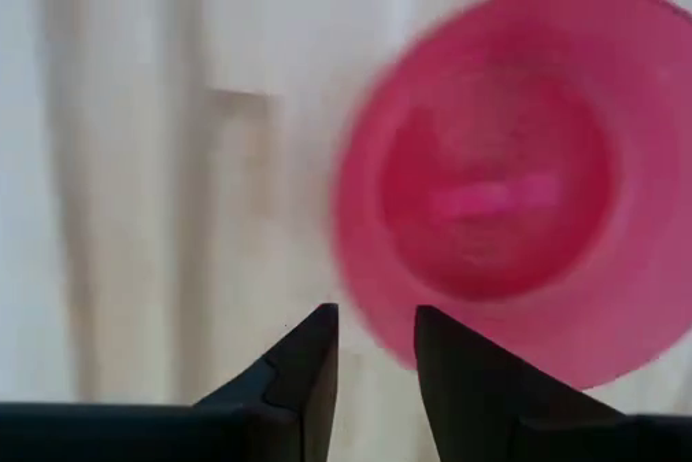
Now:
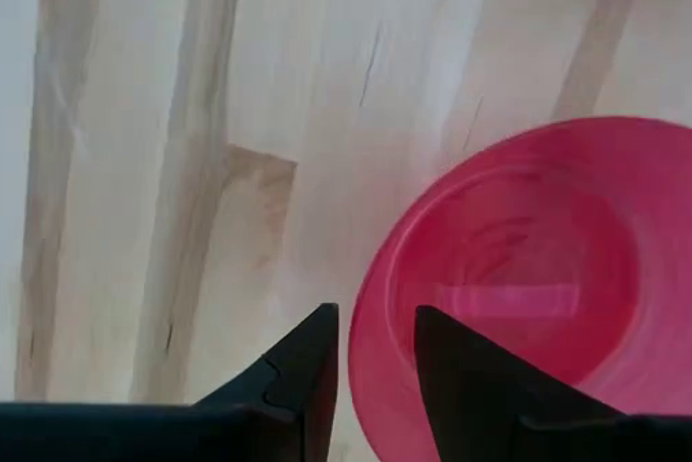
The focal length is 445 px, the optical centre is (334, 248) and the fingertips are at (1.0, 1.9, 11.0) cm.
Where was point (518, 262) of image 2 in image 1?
[494, 160]
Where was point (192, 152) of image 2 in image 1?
[185, 101]
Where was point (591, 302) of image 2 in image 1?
[571, 192]
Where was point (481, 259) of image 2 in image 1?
[457, 164]
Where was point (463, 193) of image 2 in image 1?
[426, 101]
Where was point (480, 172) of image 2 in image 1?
[433, 69]
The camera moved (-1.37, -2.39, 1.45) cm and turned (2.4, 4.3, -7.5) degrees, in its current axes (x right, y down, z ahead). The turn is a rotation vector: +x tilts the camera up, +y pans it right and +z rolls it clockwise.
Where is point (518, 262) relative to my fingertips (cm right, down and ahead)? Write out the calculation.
In image 1: (494, 160)
Lens distortion: small
With the camera's turn undone = (494, 160) rotated by (-2.4, -4.3, 7.5) degrees = (465, 200)
Shift in y = 200 - 262 = -62 px
Pixels from centre = 200 - 248 = -48 px
Depth = (focal length · move down - pixels from centre · move ahead) / shift = (445 · (-2.39) - (-48) · 1.45) / (-62) = (-1063.55 - (-69.6)) / (-62) = -993.95 / (-62) = 16.0 cm
Right of the camera = (x - centre x) · depth / focal length = (518 - 334) · 16.0 / 445 = 6.6 cm
Down from the camera = (y - centre y) · depth / focal length = (262 - 248) · 16.0 / 445 = 0.5 cm
Offset = (right, down, depth) - fingertips = (6.6, 0.5, 16.0) - (1.0, 1.9, 11.0) = (5.6, -1.4, 5.0) cm
If I closed now, would that point be between the fingertips? no
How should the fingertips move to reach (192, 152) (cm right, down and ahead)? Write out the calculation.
In image 1: (185, 101)
Lens distortion: small
With the camera's turn undone = (185, 101) rotated by (-2.4, -4.3, 7.5) degrees = (169, 97)
Shift in y = 97 - 152 = -55 px
Pixels from centre = 97 - 248 = -151 px
Depth = (focal length · move down - pixels from centre · move ahead) / shift = (445 · (-2.39) - (-151) · 1.45) / (-55) = (-1063.55 - (-218.95)) / (-55) = -844.6 / (-55) = 15.4 cm
Right of the camera = (x - centre x) · depth / focal length = (192 - 334) · 15.4 / 445 = -4.9 cm
Down from the camera = (y - centre y) · depth / focal length = (152 - 248) · 15.4 / 445 = -3.3 cm
Offset = (right, down, depth) - fingertips = (-4.9, -3.3, 15.4) - (1.0, 1.9, 11.0) = (-5.9, -5.2, 4.4) cm
If I closed now, would that point be between the fingertips? no
